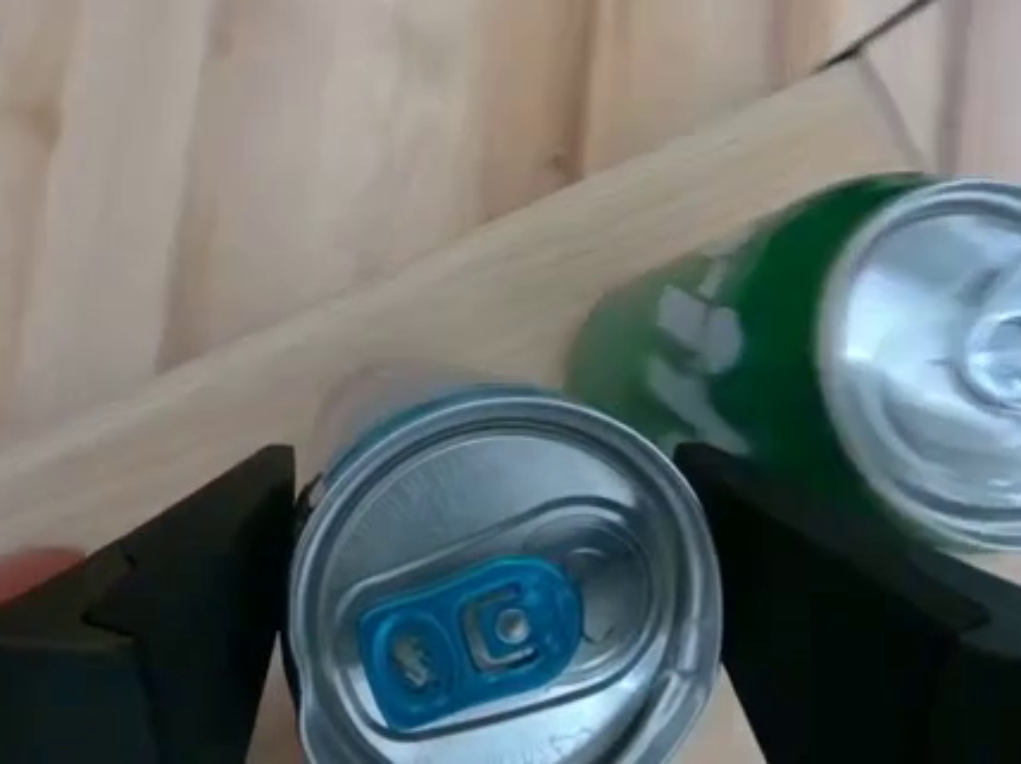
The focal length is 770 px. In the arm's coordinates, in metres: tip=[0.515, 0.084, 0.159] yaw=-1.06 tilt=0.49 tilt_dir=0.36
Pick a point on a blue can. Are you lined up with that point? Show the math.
Blue can: at (500, 605)
Spot straight below the gripper: (499, 470)
Offset right in the picture ~ -0.004 m
Offset up in the picture ~ -0.014 m
Picture right, in the arm's axes = (cos(yaw), sin(yaw)) = (cos(-1.06), sin(-1.06)) = (0.489, -0.872)
Picture up, in the arm's axes = (-sin(yaw), cos(yaw)) = (0.872, 0.489)
Move = offset right * picture right + offset up * picture up = -0.004 * (0.489, -0.872) + (-0.014) * (0.872, 0.489) = (-0.014, -0.003) m
New position = tip + move = (0.515, 0.084) + (-0.014, -0.003) = (0.501, 0.081) m
Distance to move = sqrt((-0.014)**2 + (-0.003)**2) = 0.014 m
Lined up (within 0.02 m)? 0.014 < 0.02, so yes
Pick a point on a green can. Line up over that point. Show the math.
Green can: at (869, 360)
Spot straight below the gripper: (499, 470)
Offset right in the picture ~ 0.051 m
Offset up in the picture ~ 0.015 m
Picture right, in the arm's axes = (cos(yaw), sin(yaw)) = (cos(-1.06), sin(-1.06)) = (0.489, -0.872)
Picture up, in the arm's axes = (-sin(yaw), cos(yaw)) = (0.872, 0.489)
Move = offset right * picture right + offset up * picture up = 0.051 * (0.489, -0.872) + 0.015 * (0.872, 0.489) = (0.038, -0.037) m
New position = tip + move = (0.515, 0.084) + (0.038, -0.037) = (0.553, 0.047) m
Distance to move = sqrt(0.038**2 + (-0.037)**2) = 0.053 m
Lined up already (within 0.02 m)? 0.053 >= 0.02, so no
